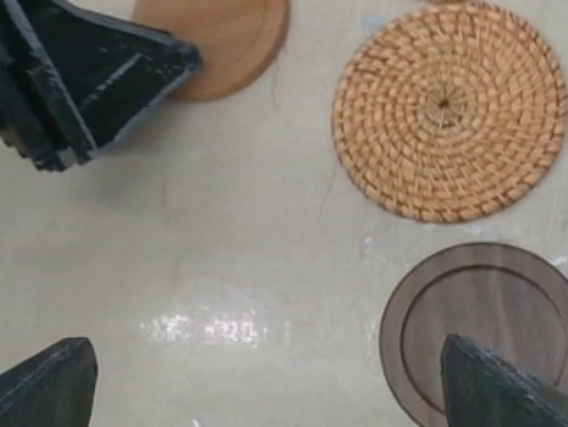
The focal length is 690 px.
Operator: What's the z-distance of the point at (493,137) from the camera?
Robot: Approximately 32.0 cm
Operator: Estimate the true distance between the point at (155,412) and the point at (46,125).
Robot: Approximately 14.9 cm
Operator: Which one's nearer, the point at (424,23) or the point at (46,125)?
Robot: The point at (46,125)
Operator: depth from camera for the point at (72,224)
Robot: Approximately 37.9 cm
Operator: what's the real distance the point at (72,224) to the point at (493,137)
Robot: Approximately 22.3 cm
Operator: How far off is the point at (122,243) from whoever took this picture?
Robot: Approximately 36.8 cm
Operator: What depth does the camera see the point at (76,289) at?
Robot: Approximately 37.0 cm
